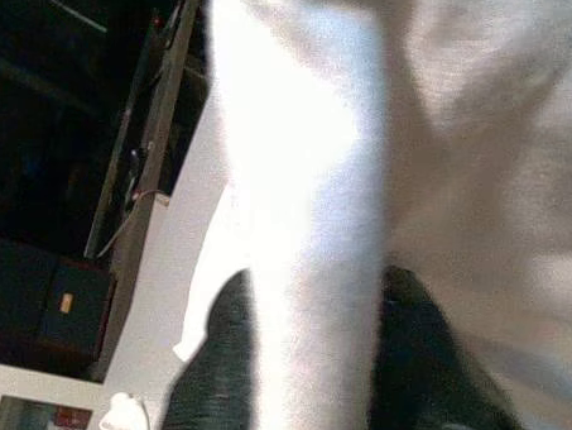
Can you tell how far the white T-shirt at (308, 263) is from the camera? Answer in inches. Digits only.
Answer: 2.3
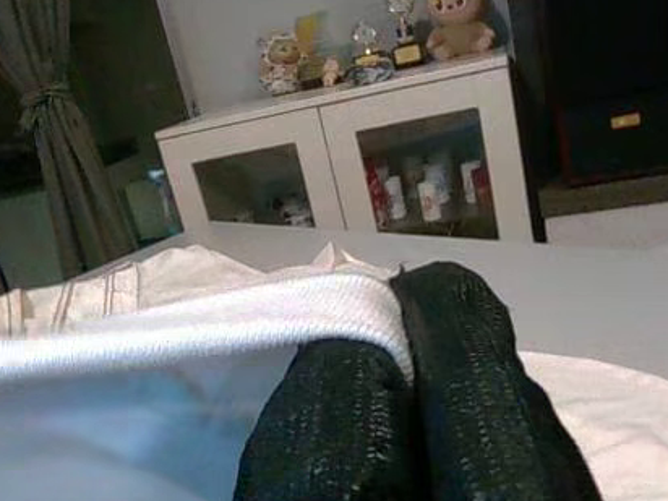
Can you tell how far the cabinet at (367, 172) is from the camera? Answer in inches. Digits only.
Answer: 53.8
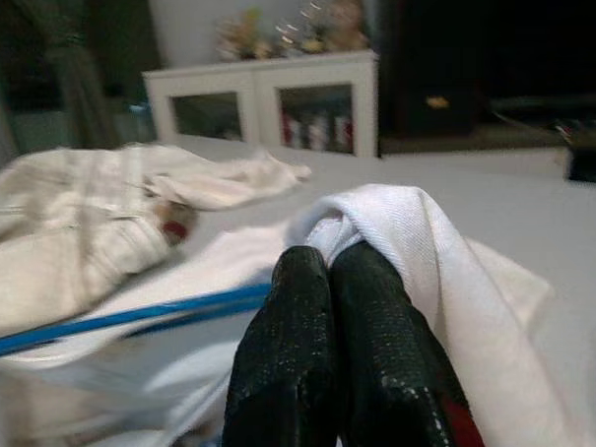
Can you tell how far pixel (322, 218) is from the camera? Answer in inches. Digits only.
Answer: 4.0
